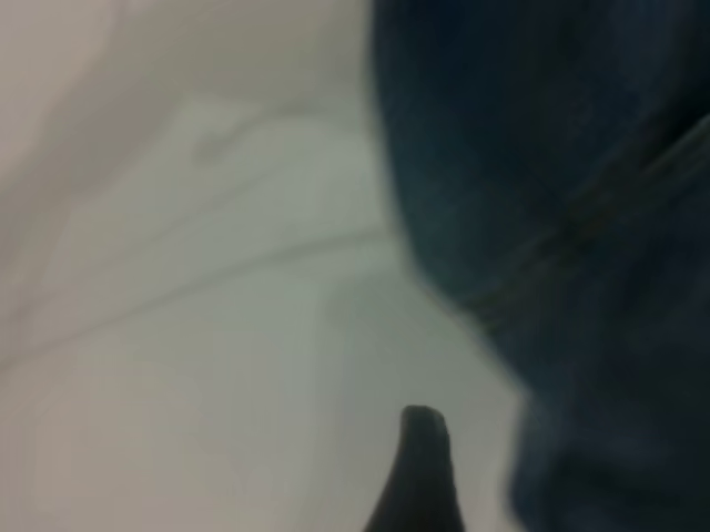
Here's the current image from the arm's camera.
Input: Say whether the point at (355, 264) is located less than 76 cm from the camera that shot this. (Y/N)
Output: Y
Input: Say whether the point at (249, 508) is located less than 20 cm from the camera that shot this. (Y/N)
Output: N
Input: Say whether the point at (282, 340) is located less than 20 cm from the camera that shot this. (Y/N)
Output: N
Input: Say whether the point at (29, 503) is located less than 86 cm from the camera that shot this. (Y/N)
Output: Y
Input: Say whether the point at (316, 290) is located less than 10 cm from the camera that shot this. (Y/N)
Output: N
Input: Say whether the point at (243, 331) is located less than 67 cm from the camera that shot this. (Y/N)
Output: Y
